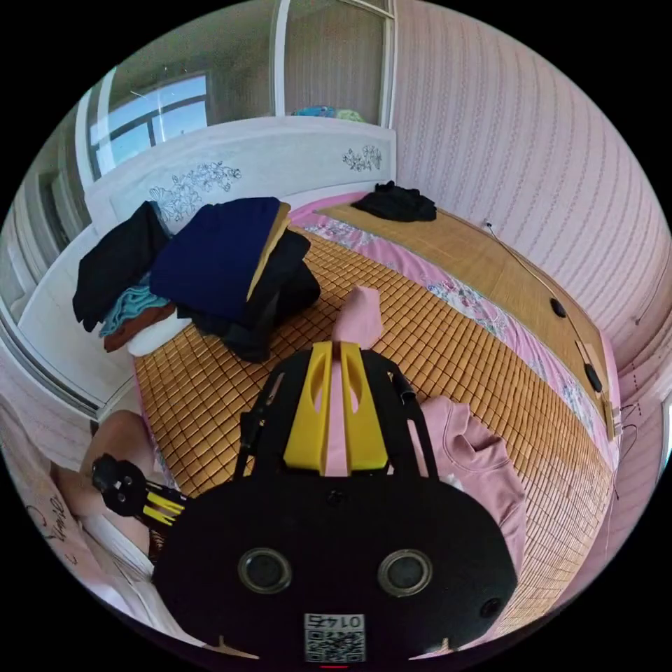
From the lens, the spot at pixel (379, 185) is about 111cm away.
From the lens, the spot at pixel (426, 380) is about 42cm away.
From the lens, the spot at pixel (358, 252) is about 71cm away.
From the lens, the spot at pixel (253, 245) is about 38cm away.
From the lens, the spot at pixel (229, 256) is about 35cm away.
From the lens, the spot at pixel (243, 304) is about 37cm away.
